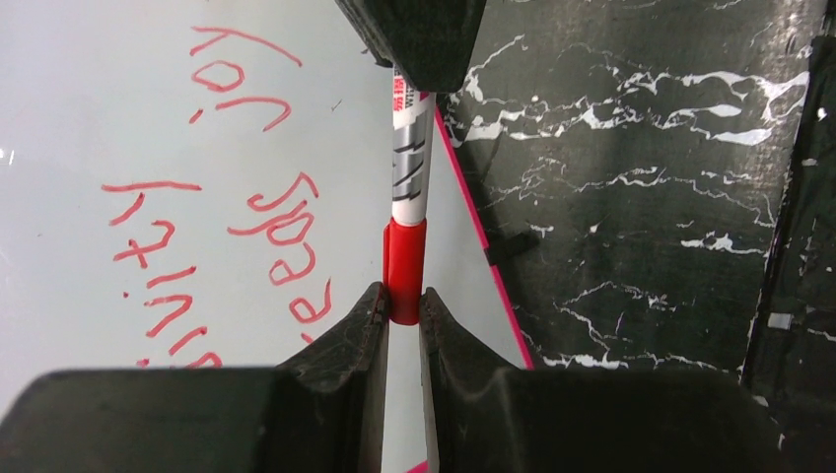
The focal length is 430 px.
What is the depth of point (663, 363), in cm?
28.5
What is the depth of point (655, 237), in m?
0.274
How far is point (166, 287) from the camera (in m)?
0.224
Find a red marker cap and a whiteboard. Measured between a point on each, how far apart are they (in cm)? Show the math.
Red marker cap: at (404, 238), depth ~ 12.4 cm
Whiteboard: at (192, 108), depth ~ 24.2 cm
Gap across the image ~ 14.4 cm
Depth gap = 24.2 - 12.4 = 11.8 cm
Distance = sqrt(gap across the image**2 + depth gap**2) = sqrt(14.4**2 + 11.8**2) = 18.6 cm
